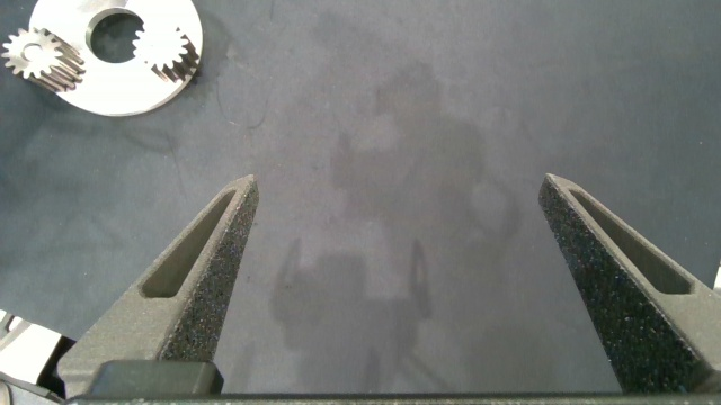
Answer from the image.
How far is the surface at <56, 59> to the disc near <113, 73>? Answer in a sentence.
=> The 3D distance between the surface at <56, 59> and the disc near <113, 73> comes to 3.7 cm.
The surface at <56, 59> is it farther from camera than the surface at <478, 57>?
=> No
I want to know how far the disc near <113, 73> is from the camera. Answer in a sentence.
=> From the lens, the disc near <113, 73> is about 30.8 cm away.
what is distance of the surface at <96, 91> to the camera
Answer in a sentence.
=> The depth of the surface at <96, 91> is 30.5 cm.
What's the distance from my viewpoint to the surface at <321, 289>? Answer in a sentence.
=> The depth of the surface at <321, 289> is 31.1 cm.
How far apart, point to point, are the surface at <321, 289> and the surface at <478, 57>? Answer in a sentence.
=> Measured point to point, the surface at <321, 289> and the surface at <478, 57> are 25.9 cm apart.
